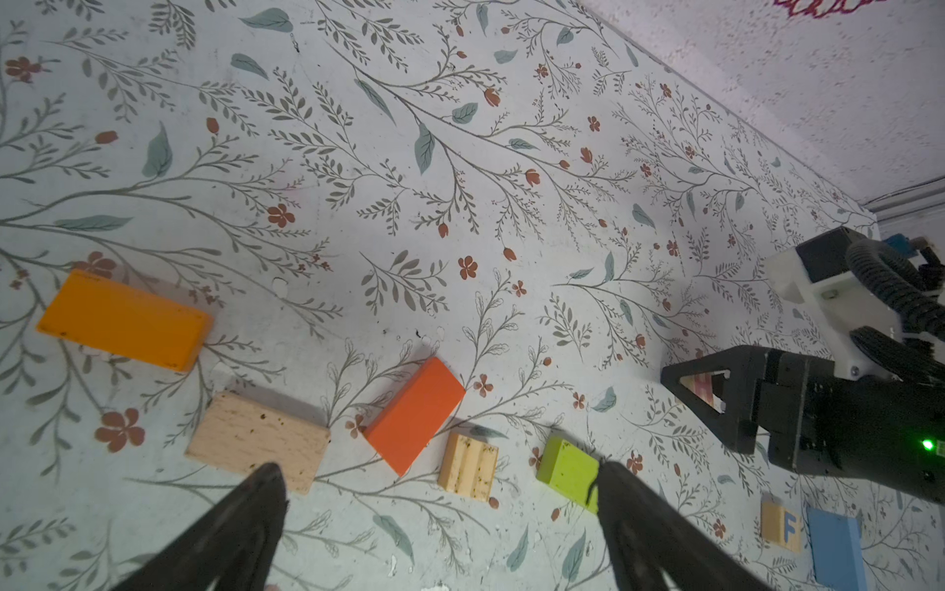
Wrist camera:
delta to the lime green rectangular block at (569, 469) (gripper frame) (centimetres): 8.5 right / 11.4 down / 8.9 forward
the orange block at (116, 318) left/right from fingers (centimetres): 15.1 left
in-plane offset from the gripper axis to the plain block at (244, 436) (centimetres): 9.7 left / 4.4 down
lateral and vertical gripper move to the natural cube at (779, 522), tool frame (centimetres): 30.2 right / 21.9 down
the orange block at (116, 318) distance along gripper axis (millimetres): 74
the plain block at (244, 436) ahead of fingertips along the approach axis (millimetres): 56
